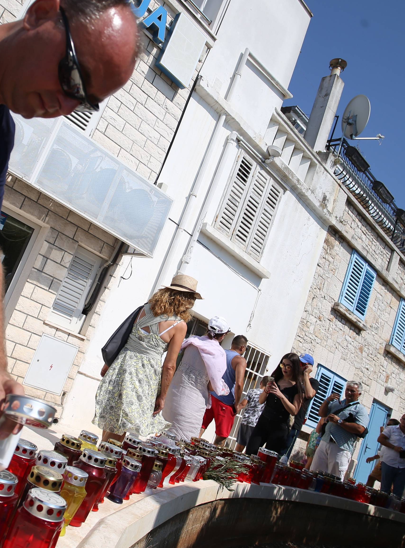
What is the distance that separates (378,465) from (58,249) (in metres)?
8.22

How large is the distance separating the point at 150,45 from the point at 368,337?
9.44 metres

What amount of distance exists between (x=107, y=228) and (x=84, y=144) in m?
1.16

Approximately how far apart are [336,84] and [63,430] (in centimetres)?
1061

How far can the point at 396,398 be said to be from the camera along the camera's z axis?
15289 mm

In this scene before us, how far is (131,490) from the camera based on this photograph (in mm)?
2601

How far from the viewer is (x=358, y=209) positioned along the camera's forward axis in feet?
42.3

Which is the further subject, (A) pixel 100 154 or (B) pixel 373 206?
(B) pixel 373 206

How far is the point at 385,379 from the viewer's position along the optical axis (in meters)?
14.7

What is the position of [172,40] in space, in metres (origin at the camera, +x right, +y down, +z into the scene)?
(-0.47, -3.64, 8.02)

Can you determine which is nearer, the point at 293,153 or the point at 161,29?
the point at 161,29

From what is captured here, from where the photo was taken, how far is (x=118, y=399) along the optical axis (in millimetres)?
4049

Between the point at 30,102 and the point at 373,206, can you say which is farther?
the point at 373,206

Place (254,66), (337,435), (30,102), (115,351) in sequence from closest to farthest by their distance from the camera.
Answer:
(30,102) < (115,351) < (337,435) < (254,66)

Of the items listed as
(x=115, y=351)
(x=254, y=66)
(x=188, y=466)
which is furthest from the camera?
(x=254, y=66)

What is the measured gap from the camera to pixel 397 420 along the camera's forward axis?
35.4 ft

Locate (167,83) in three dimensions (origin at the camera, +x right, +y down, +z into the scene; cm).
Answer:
(-55, -302, 820)

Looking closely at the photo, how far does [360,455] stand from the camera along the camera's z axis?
45.0ft

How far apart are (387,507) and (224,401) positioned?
325 centimetres

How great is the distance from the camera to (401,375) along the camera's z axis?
15.6 meters

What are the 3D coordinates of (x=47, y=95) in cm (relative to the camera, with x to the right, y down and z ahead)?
(-38, -44, 127)

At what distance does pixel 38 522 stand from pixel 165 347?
9.60 feet

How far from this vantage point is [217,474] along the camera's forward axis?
389 cm
